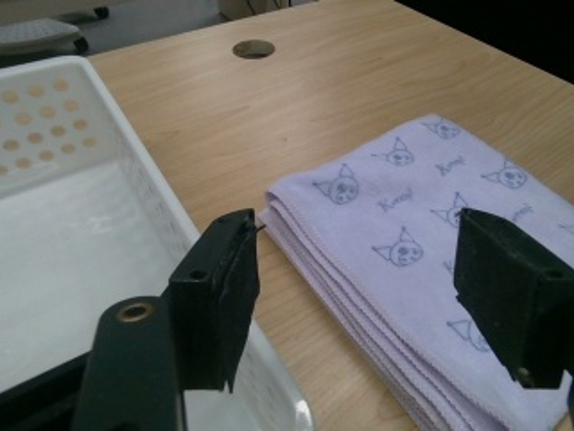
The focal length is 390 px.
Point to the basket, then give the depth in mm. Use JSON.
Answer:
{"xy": [144, 162], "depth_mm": 198}

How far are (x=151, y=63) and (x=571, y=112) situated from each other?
1.439ft

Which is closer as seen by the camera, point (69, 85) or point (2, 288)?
point (2, 288)

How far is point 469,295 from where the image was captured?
8.9 cm

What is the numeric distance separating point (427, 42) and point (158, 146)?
0.343 m

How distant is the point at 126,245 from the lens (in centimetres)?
26.7

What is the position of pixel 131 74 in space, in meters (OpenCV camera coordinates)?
(-0.163, -0.149, 0.424)

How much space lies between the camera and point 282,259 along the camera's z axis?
0.257 meters

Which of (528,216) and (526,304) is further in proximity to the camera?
(528,216)

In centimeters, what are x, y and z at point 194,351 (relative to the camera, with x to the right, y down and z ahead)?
(-1.7, 2.5, 7.3)

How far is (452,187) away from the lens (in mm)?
258

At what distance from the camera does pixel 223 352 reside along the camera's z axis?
0.239 ft

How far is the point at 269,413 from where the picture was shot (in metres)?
0.158

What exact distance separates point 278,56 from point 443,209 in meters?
0.284

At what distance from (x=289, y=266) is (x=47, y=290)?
14.7 cm

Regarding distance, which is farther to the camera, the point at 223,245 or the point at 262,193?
the point at 262,193

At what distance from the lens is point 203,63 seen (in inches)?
17.13

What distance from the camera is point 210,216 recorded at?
0.933 feet
